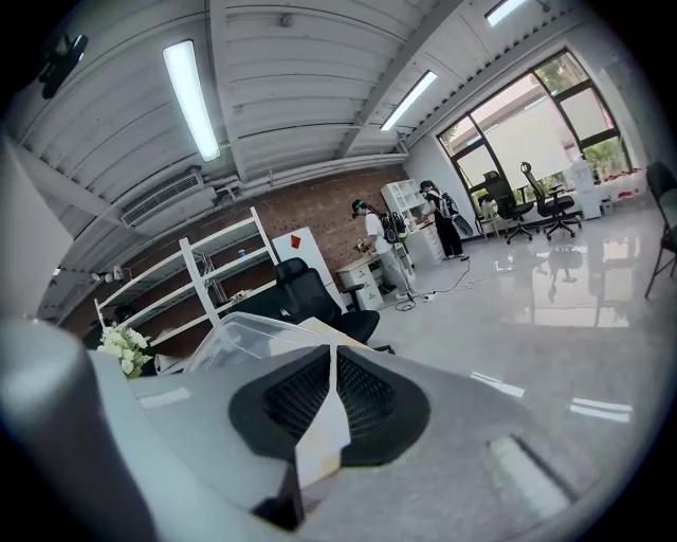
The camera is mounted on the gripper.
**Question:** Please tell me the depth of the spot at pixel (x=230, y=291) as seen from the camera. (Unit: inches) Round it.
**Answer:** Approximately 85 inches.

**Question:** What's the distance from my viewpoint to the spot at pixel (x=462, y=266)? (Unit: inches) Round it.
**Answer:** I'd estimate 84 inches.

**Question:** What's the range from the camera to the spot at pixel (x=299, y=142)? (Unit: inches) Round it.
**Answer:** The camera is 84 inches from the spot at pixel (x=299, y=142).

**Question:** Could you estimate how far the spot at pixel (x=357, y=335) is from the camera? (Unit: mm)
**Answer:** Close to 1045 millimeters.

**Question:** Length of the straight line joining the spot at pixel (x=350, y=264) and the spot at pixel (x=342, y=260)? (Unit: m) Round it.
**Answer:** Best guess: 0.17 meters.

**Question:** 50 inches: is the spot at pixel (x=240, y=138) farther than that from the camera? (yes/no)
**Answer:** Yes

